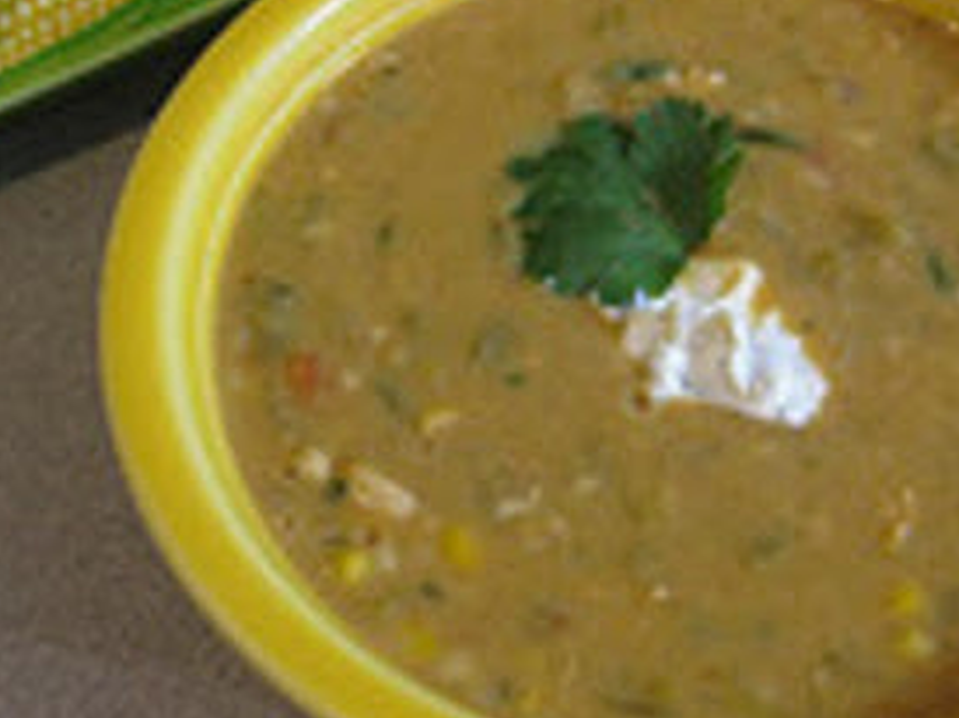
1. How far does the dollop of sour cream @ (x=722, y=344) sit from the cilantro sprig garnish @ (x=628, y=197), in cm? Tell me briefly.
Around 2.6cm, point to point.
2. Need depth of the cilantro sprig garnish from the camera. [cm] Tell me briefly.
About 34.6cm.
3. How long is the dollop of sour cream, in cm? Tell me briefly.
About 3.1cm, I think.
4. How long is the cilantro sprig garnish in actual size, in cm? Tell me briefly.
I'd put the cilantro sprig garnish at 3.8cm.
